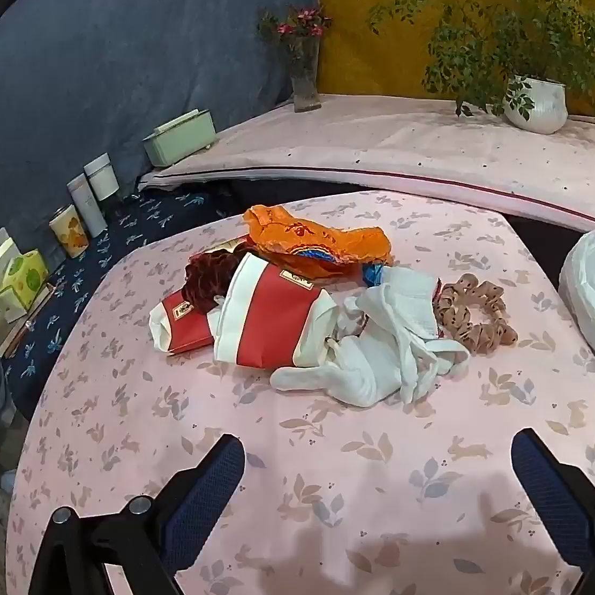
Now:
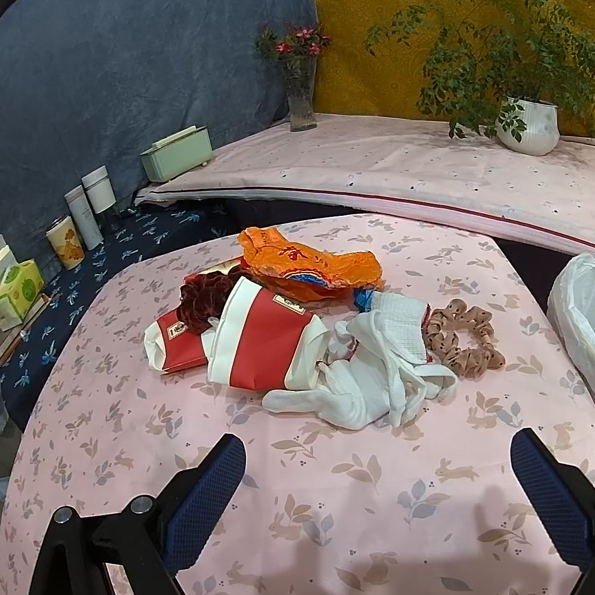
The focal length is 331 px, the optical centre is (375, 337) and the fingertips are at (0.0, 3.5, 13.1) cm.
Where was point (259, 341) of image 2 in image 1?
[266, 318]
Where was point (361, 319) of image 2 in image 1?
[370, 294]
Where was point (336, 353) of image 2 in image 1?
[345, 329]
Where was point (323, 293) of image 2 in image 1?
[331, 269]
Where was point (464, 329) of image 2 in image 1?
[476, 304]
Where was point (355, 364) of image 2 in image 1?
[365, 340]
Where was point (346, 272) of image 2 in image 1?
[354, 248]
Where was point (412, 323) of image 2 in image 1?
[423, 298]
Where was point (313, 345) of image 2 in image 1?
[321, 321]
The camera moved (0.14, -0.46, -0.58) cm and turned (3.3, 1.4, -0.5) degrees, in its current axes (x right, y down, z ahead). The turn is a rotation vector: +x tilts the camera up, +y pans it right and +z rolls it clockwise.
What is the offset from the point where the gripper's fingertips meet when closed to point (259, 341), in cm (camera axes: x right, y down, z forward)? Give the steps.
Match in image 1: (266, 318)
Lens distortion: small
Without the rotation = (266, 318) rotated by (-3.3, -1.4, 0.5) degrees = (257, 336)
Parallax in y = 336 - 341 = -5 px, too small to triangulate
Depth by eye ≈ 24.4 cm
Right of the camera ≈ -8.9 cm
Down from the camera ≈ 0.3 cm
Offset = (right, down, depth) - fingertips = (-8.9, 0.3, 24.4) - (0.0, 3.5, 13.1) = (-8.9, -3.2, 11.3) cm
Between the fingers? no
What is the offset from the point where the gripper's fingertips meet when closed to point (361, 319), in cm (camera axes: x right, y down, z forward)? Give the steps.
Match in image 1: (370, 294)
Lens distortion: small
Without the rotation = (370, 294) rotated by (-3.3, -1.4, 0.5) degrees = (362, 313)
Parallax in y = 313 - 319 = -6 px, too small to triangulate
Depth by eye ≈ 24.5 cm
Right of the camera = (x - centre x) · depth / focal length = (361 - 375) · 24.5 / 331 = -1.0 cm
Down from the camera = (y - centre y) · depth / focal length = (319 - 337) · 24.5 / 331 = -1.3 cm
Offset = (right, down, depth) - fingertips = (-1.0, -1.3, 24.5) - (0.0, 3.5, 13.1) = (-1.0, -4.8, 11.4) cm
Between the fingers? no
